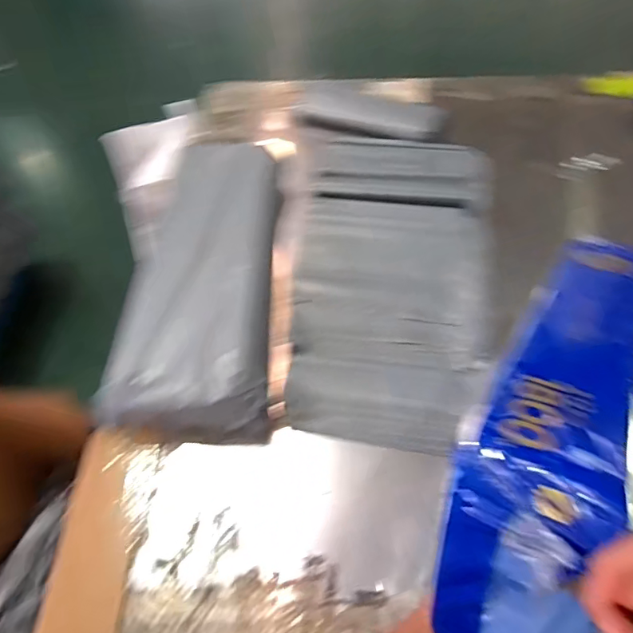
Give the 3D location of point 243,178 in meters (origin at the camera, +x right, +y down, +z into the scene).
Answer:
(-0.158, -0.302, 1.008)

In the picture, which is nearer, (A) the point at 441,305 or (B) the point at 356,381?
(B) the point at 356,381

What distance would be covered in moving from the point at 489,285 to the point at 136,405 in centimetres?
67.0

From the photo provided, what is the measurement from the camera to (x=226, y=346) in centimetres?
73.8

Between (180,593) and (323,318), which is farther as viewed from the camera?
(323,318)

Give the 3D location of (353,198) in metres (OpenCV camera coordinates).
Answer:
(0.086, -0.277, 1.082)

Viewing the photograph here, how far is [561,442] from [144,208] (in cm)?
118.9

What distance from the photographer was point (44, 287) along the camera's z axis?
1870 millimetres

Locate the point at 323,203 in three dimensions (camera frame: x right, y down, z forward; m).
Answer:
(0.017, -0.264, 1.083)

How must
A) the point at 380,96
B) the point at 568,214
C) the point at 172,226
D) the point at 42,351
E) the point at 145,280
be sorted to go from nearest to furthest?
the point at 145,280
the point at 172,226
the point at 568,214
the point at 380,96
the point at 42,351

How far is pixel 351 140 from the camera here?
127.2 centimetres

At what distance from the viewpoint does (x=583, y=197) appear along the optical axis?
1.119m

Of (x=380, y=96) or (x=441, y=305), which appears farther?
(x=380, y=96)

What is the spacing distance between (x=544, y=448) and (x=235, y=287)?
55.8 centimetres

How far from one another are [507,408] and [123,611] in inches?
23.49

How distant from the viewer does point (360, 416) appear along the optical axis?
79.9 centimetres

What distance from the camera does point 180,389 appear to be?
2.335 ft

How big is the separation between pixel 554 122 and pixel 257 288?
1.107 m

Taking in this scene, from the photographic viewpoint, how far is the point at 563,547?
30.6 cm

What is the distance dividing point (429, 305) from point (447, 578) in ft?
2.020

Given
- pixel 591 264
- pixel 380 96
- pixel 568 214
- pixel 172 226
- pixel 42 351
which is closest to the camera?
pixel 591 264

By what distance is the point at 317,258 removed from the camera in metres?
1.036

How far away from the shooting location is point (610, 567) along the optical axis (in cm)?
28.4
